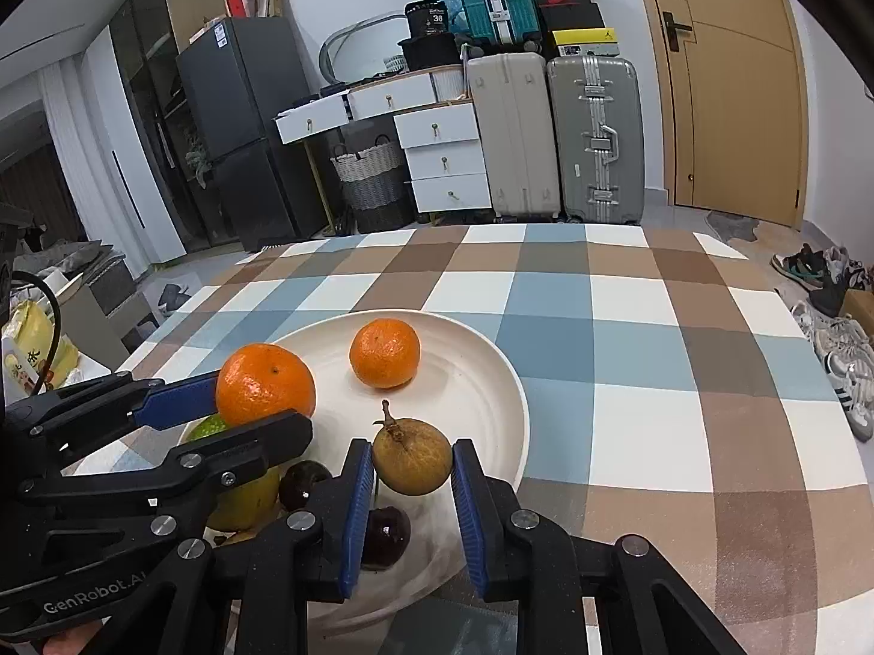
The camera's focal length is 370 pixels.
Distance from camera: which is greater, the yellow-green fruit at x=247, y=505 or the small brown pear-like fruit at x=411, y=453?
The yellow-green fruit
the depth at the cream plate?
Approx. 20 centimetres
